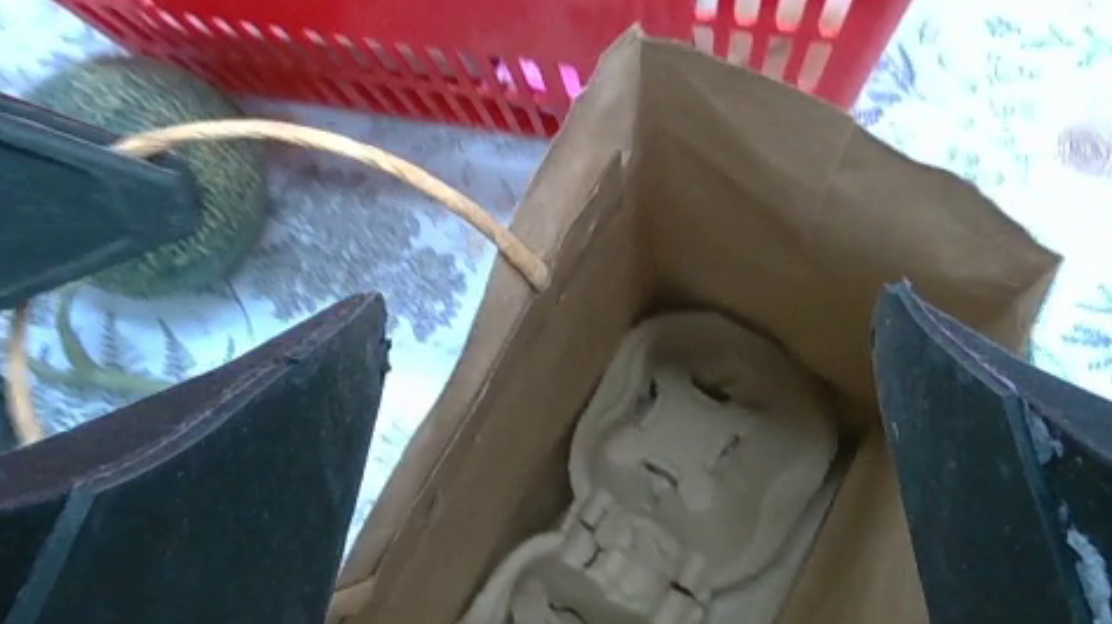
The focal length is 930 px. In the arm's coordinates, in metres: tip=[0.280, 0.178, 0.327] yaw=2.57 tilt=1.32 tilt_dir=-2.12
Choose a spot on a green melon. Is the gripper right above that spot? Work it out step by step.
Green melon: at (127, 95)
Going straight down, the gripper lands at: (690, 514)
Gap right in the picture ≈ -0.247 m
Gap up in the picture ≈ 0.171 m
Picture right, in the arm's axes = (cos(yaw), sin(yaw)) = (cos(2.57), sin(2.57)) = (-0.841, 0.541)
Picture up, in the arm's axes = (-sin(yaw), cos(yaw)) = (-0.541, -0.841)
Move = gap right × picture right + gap up × picture up = -0.247 × (-0.841, 0.541) + 0.171 × (-0.541, -0.841) = (0.115, -0.277) m
New position = tip + move = (0.280, 0.178) + (0.115, -0.277) = (0.395, -0.099) m
Length of the move = √(0.115² + (-0.277)²) = 0.300 m
Lined up (within 0.02 m)? 0.300 ≥ 0.02, so no
